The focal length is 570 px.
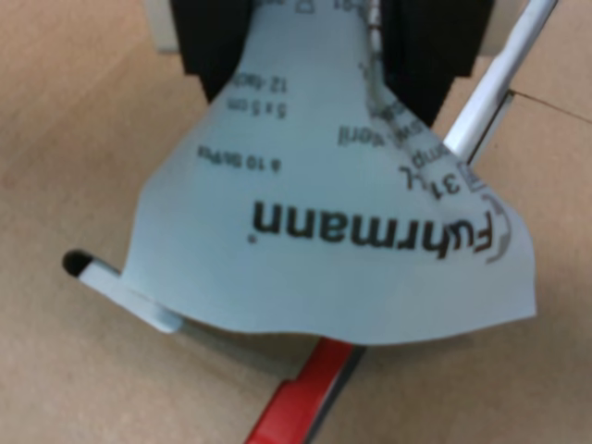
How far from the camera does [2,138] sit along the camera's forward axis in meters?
0.14

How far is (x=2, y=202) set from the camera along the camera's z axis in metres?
0.13

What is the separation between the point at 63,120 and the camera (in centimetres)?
13.9
